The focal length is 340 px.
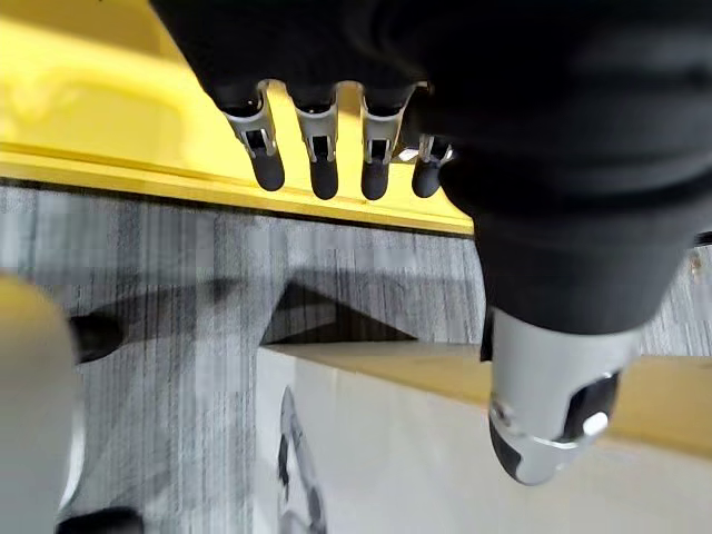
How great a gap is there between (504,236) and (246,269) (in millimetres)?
580

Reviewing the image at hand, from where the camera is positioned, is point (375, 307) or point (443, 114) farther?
point (375, 307)

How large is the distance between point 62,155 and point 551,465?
48.7cm

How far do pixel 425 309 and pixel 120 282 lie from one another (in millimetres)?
563

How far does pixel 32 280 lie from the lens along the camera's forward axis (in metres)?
0.465

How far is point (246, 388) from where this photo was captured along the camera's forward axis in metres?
0.561

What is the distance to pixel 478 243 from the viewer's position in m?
0.072

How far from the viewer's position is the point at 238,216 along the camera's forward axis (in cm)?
60.0

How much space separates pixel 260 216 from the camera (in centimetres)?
61.6

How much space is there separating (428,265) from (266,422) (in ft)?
1.529

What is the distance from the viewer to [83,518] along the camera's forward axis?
44.3 centimetres

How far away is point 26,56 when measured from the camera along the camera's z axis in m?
0.332

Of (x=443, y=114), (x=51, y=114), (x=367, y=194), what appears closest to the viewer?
(x=443, y=114)

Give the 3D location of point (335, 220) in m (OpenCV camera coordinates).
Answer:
(-0.064, -0.113, 0.679)

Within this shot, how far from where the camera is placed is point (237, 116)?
10.7 cm

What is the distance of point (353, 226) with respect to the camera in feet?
2.295

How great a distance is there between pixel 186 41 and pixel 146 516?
625mm

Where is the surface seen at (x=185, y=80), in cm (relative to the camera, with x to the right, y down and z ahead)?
(-21.6, -23.3, 39.9)

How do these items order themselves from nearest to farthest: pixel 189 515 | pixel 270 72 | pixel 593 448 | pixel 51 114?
pixel 270 72 < pixel 593 448 < pixel 51 114 < pixel 189 515

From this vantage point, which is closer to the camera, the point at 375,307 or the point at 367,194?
the point at 367,194

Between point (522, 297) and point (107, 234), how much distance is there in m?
0.620

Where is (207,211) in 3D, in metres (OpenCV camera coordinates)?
(-0.276, -0.111, 0.579)

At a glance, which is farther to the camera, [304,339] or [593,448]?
[304,339]
